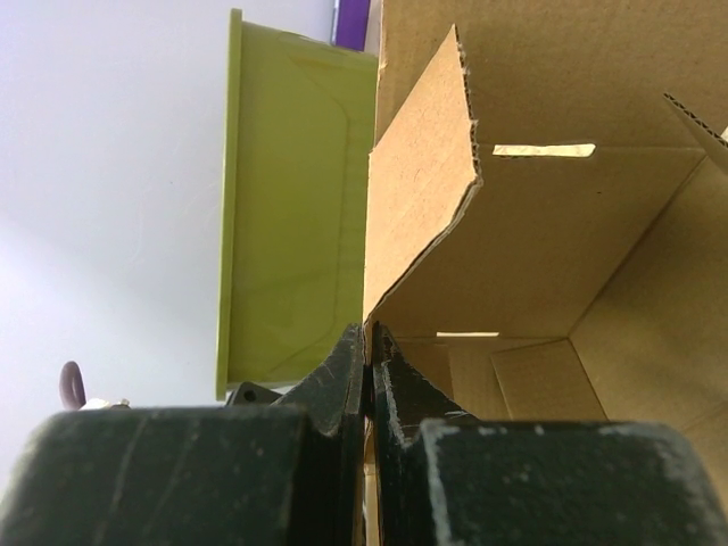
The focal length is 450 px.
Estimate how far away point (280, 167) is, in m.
0.392
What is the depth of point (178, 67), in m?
0.587
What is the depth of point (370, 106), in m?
0.418
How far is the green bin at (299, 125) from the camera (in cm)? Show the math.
Actual size ≈ 31.7 cm
Opposite edges: (288, 381), (304, 38)
Size in the image = sqrt((304 - 288)^2 + (381 - 38)^2) = 343 px
Depth = focal length * actual size / size in the image = 450 * 31.7 / 343 = 41.6 cm
